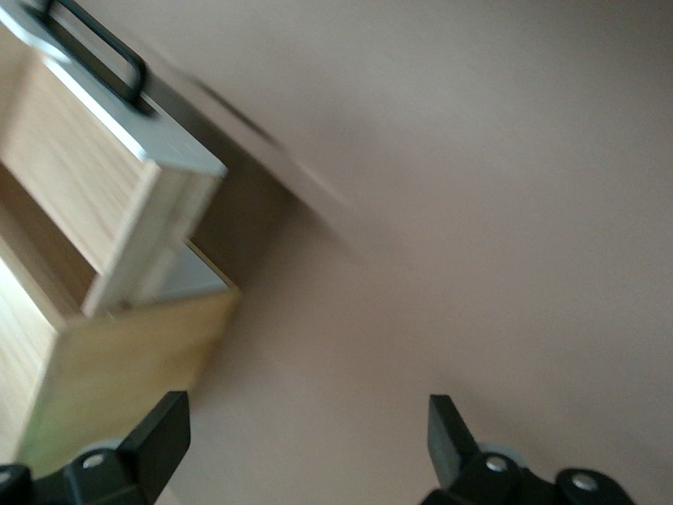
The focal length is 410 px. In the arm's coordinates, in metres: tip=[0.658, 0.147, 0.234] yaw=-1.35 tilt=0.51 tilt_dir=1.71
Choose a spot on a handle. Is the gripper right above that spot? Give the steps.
Handle: at (129, 89)
Where the gripper would land: (451, 301)
Gap right in the picture ≈ -0.252 m
Gap up in the picture ≈ 0.193 m
Picture right, in the arm's axes = (cos(yaw), sin(yaw)) = (cos(-1.35), sin(-1.35)) = (0.219, -0.976)
Picture up, in the arm's axes = (-sin(yaw), cos(yaw)) = (0.976, 0.219)
Move = gap right × picture right + gap up × picture up = -0.252 × (0.219, -0.976) + 0.193 × (0.976, 0.219) = (0.133, 0.288) m
Goal = tip + move = (0.658, 0.147) + (0.133, 0.288) = (0.791, 0.435) m
Distance to move = √(0.133² + 0.288²) = 0.317 m
Lined up (within 0.02 m)? 0.317 ≥ 0.02, so no
